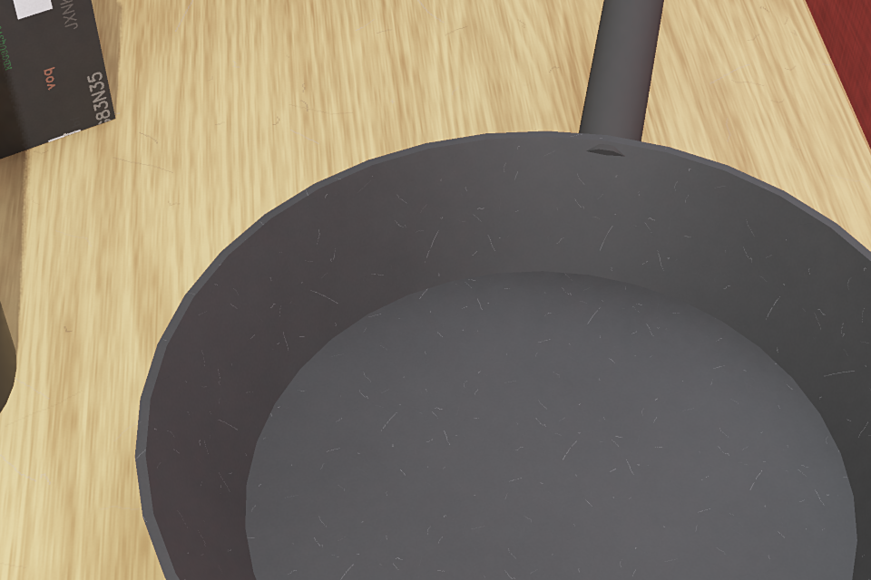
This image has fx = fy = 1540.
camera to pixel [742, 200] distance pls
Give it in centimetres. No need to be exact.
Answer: About 51 centimetres from the camera.
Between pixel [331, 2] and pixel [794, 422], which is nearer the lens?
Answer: Pixel [794, 422], it seems.
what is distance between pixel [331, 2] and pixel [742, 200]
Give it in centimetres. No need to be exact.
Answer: Around 22 centimetres, point to point.
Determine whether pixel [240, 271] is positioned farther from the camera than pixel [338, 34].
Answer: nope
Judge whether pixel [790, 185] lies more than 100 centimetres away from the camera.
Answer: nope
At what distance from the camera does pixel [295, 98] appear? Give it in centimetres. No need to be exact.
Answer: Pixel [295, 98] sits about 61 centimetres away.
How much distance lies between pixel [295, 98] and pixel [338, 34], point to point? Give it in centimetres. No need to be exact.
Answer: It comes to 4 centimetres.
